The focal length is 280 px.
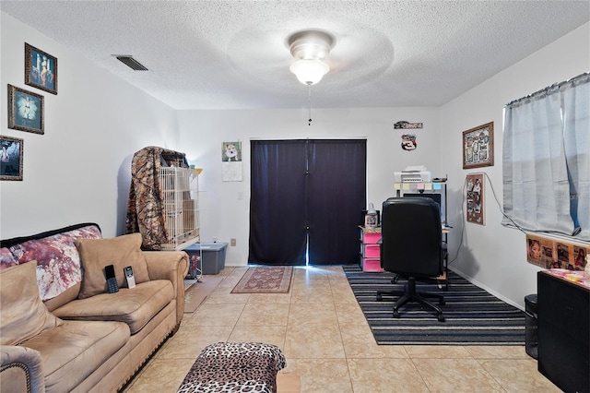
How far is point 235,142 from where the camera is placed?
15.1 feet

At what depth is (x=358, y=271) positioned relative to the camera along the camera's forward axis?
425 cm

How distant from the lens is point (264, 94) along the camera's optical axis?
3.81 m

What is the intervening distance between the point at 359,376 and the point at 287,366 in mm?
501

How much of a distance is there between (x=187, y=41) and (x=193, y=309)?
2575 millimetres

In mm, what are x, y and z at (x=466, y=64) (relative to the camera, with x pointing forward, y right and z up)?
(2906, 1755, 1350)

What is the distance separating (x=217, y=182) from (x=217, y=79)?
1.79 m

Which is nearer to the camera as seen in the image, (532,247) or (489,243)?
(532,247)

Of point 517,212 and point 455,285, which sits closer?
point 517,212

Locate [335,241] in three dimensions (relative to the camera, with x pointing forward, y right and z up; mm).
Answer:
(4602, 648, -722)

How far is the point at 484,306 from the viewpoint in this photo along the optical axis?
296cm

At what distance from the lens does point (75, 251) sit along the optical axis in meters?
2.16

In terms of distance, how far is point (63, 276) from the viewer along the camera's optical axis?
198 centimetres

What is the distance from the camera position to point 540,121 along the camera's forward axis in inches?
102

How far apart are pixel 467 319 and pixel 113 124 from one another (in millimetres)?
4110

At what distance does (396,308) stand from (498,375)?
914mm

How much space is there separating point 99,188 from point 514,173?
13.9 ft

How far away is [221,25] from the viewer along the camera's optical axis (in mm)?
2154

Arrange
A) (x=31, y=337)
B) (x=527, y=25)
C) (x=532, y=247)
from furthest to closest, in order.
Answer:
(x=532, y=247) > (x=527, y=25) > (x=31, y=337)

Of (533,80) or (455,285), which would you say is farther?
(455,285)

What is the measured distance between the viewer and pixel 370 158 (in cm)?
459

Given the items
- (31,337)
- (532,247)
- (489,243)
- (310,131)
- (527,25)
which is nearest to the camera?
(31,337)

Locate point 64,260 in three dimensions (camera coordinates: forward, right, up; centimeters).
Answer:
(203, -165, -46)
